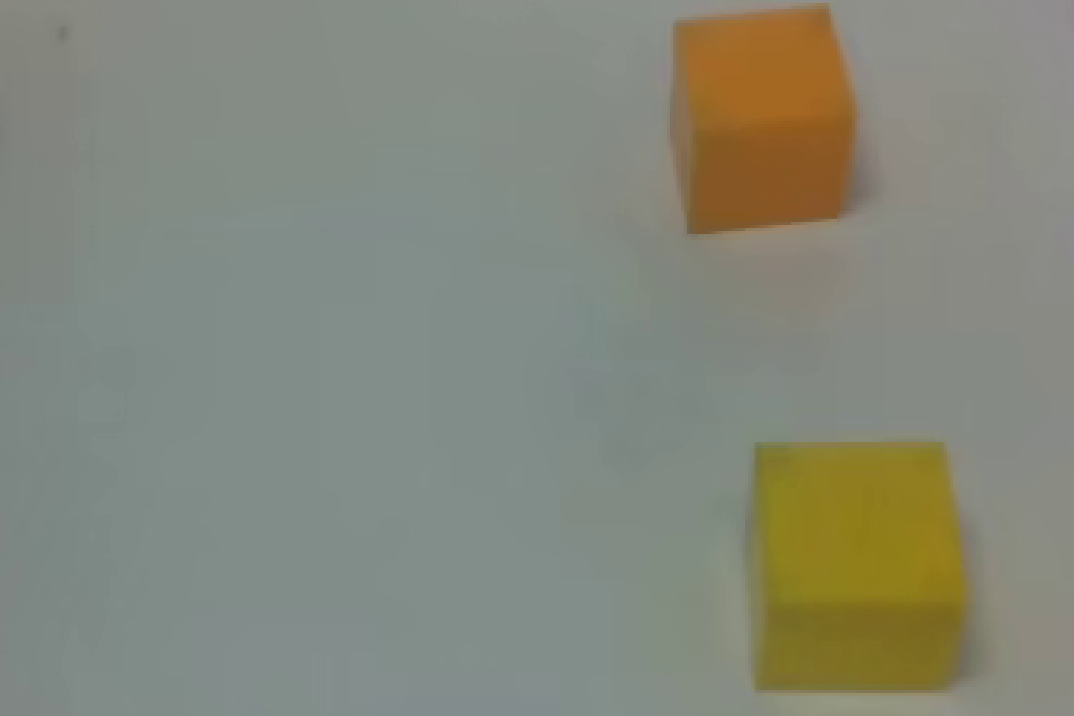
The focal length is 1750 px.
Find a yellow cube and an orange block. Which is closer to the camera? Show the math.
Yellow cube: at (853, 544), depth ≈ 34.5 cm
Orange block: at (763, 108), depth ≈ 42.1 cm
Compare the depths: 34.5 < 42.1
Closer: yellow cube
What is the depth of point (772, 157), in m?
0.426
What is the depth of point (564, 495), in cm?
40.0
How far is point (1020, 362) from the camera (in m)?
0.414
